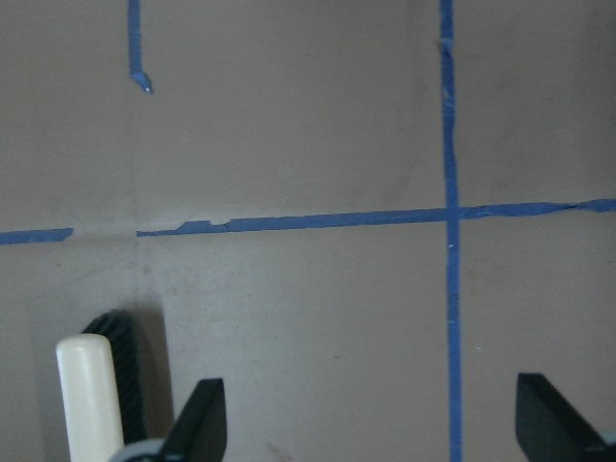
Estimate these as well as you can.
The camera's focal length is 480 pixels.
Do the fingers need to come up or go down in the wrist cam's view to aim at the brush handle? Tell me briefly.
=> Should be down.
Sideways, where's the brush handle compared to the fingertips? Measure in mm. Tell me briefly.
=> Roughly 191 mm to the left.
How much further along its pointing direction must the tool tip go to reach the level of the brush handle? Measure in mm. Tell me briefly.
=> 185 mm from the fingertips.
